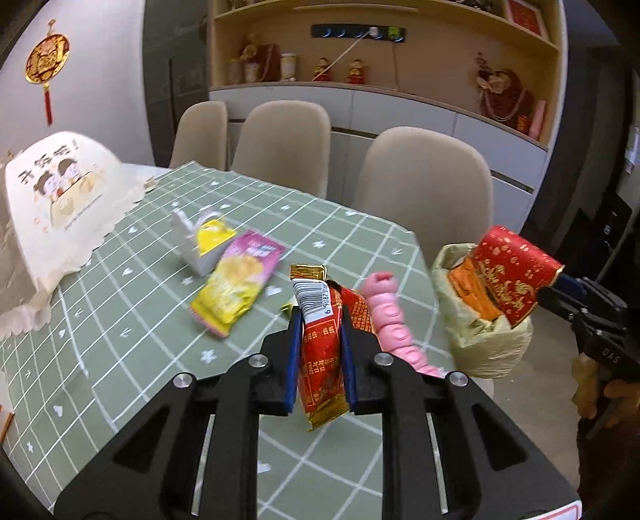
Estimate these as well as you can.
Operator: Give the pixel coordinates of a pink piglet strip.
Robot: (388, 320)
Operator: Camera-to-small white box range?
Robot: Its depth is about 0.242 meters.
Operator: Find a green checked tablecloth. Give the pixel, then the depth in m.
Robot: (140, 320), 0.211 meters
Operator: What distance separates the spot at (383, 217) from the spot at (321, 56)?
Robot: Somewhere around 1.038 meters.
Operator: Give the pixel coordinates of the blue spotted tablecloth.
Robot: This photo doesn't show any blue spotted tablecloth.
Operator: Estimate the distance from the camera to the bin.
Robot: It's roughly 0.283 meters from the lens.
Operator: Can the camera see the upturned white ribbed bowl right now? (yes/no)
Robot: No.
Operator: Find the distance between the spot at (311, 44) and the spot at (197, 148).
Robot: Estimated: 0.843 meters.
